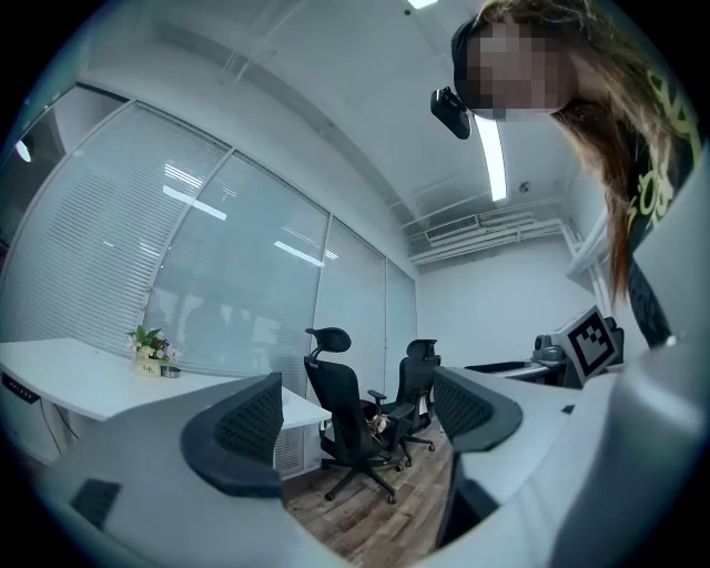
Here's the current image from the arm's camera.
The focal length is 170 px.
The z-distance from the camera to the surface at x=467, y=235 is 239 cm.
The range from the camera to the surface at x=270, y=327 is 104 cm.
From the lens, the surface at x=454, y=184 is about 219 cm away.
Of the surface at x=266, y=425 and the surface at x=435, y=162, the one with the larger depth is the surface at x=435, y=162.
